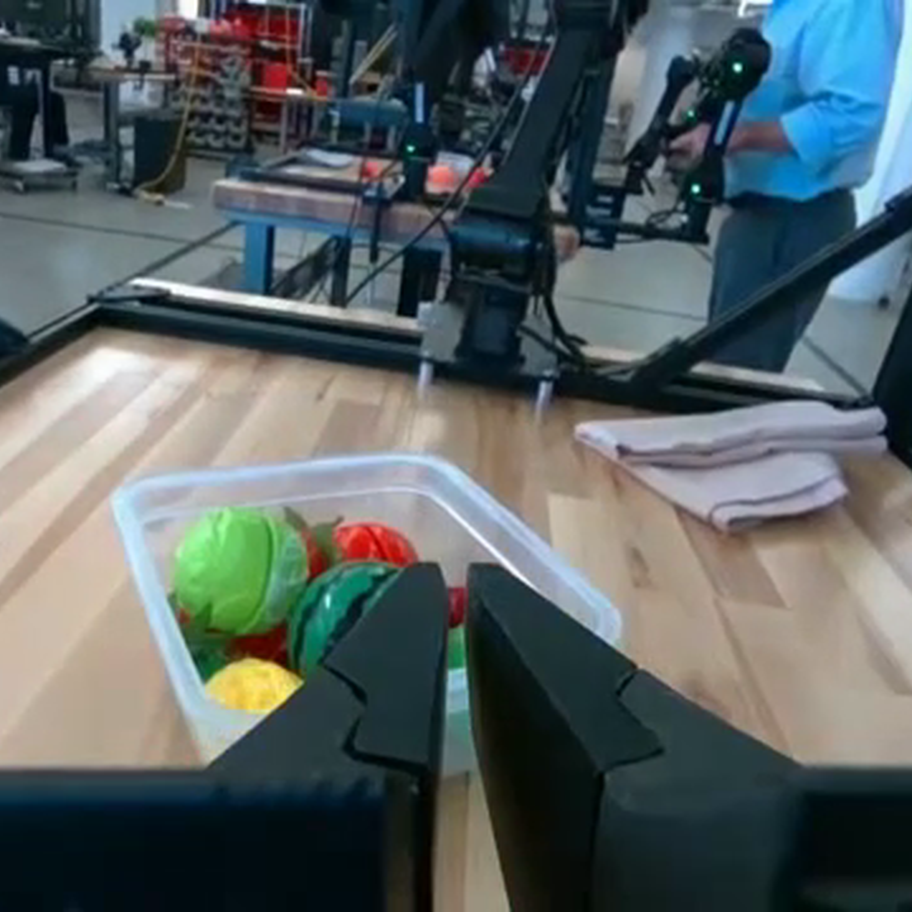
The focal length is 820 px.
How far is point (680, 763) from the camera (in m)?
0.058
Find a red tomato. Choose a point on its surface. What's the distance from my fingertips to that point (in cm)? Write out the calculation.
Where the fingertips would meet: pixel (470, 608), depth ≈ 11.0 cm
Red tomato: pixel (368, 540), depth ≈ 36.4 cm
Forward = object depth - fingertip depth = 36.4 - 11.0 = 25.4 cm
Right of the fingertips ≈ -2.1 cm
Down from the fingertips ≈ 1.5 cm
Distance = √(forward² + right² + down²) = √(25.4² + (-2.1)² + 1.5²) = 25.5 cm
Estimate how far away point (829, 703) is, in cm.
39.2
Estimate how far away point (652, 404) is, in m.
0.746
